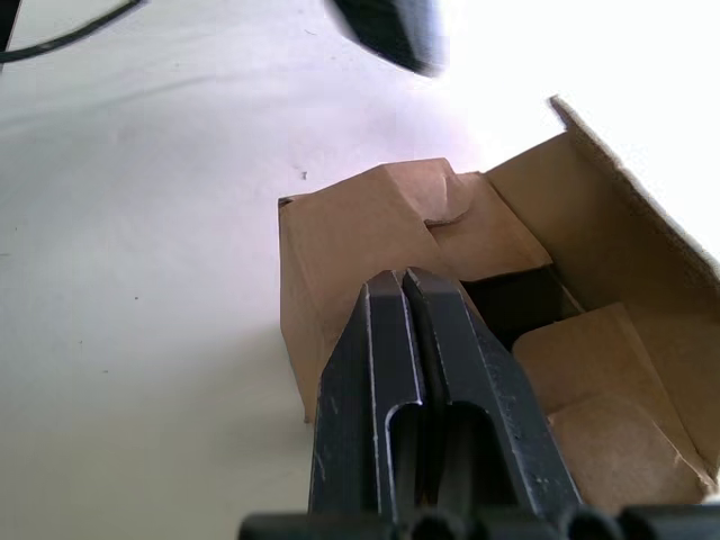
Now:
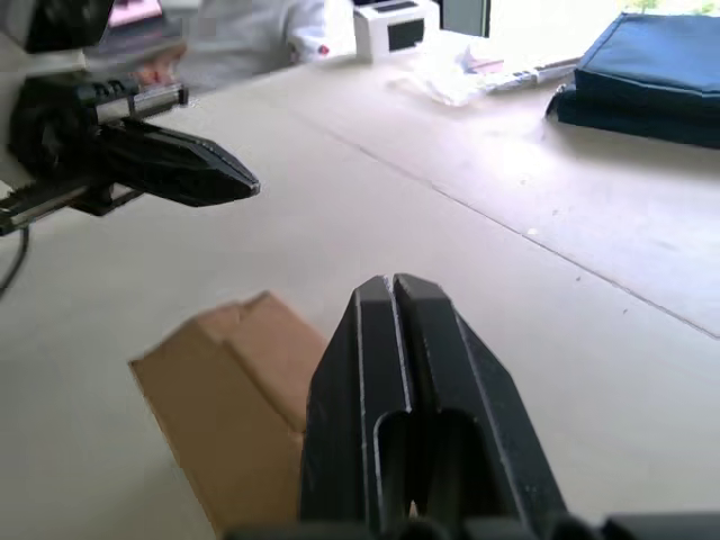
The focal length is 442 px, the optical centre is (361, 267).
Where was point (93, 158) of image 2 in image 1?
out of view
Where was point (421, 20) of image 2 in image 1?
out of view
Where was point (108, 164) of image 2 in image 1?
out of view
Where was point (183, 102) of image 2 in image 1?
out of view
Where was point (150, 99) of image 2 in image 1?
out of view
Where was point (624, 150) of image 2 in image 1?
out of view
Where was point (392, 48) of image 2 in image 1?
out of view
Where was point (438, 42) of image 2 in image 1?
out of view
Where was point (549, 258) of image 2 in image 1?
out of view
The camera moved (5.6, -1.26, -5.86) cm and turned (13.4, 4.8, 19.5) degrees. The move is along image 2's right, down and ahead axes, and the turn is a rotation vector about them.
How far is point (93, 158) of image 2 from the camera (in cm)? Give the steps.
Match in image 1: out of view, so can't triangulate
Estimated depth ≈ 18.5 cm
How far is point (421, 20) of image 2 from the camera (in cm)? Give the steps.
Match in image 1: out of view, so can't triangulate
Estimated depth ≈ 65.0 cm
